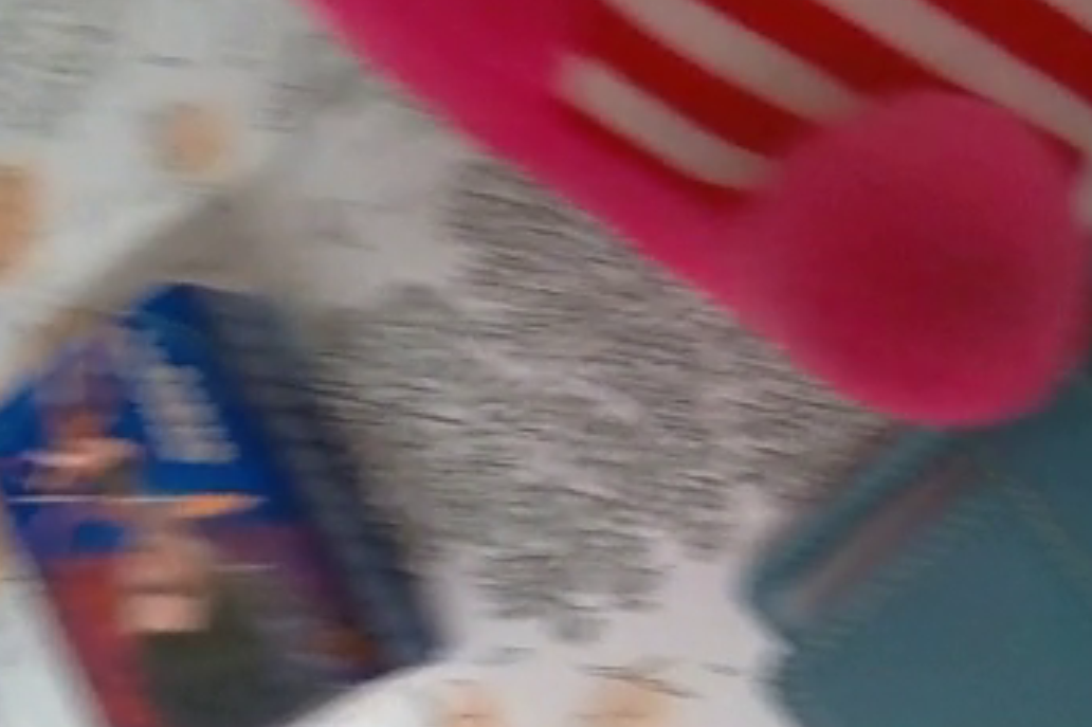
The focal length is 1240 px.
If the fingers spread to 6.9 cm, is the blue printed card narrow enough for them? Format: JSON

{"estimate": true}

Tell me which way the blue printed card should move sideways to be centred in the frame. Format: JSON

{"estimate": "right"}

